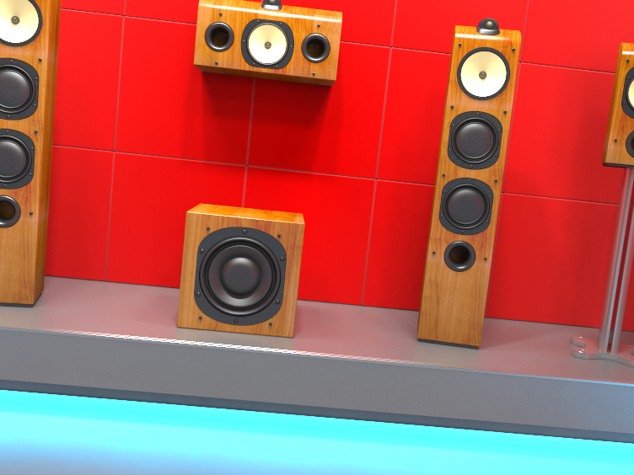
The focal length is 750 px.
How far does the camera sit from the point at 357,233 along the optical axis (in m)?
2.90

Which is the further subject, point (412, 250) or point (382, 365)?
point (412, 250)

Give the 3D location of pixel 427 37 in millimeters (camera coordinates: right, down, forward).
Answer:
(418, -755, 2826)

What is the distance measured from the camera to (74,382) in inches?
83.7

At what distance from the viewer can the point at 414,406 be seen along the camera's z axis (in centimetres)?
217

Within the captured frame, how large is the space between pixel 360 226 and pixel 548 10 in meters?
1.08

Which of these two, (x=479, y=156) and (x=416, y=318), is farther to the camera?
(x=416, y=318)

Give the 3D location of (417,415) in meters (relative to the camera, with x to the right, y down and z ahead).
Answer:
(0.32, 0.57, 2.38)

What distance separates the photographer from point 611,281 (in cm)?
246

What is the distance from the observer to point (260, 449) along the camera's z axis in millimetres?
2059

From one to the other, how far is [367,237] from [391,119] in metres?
0.46

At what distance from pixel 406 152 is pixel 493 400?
1.08m

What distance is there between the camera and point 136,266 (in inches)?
114

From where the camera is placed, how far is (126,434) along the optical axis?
6.77ft

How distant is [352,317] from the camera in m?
2.72

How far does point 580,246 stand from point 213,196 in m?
1.45

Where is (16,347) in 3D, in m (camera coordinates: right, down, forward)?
(-0.84, 0.31, 2.11)

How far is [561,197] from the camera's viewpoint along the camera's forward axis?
2.92 m

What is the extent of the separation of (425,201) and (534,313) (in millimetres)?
634

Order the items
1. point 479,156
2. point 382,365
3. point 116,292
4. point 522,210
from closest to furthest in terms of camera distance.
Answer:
point 382,365 < point 479,156 < point 116,292 < point 522,210

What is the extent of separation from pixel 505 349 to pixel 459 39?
3.32ft

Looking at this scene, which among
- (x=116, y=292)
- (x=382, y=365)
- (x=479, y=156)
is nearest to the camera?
(x=382, y=365)
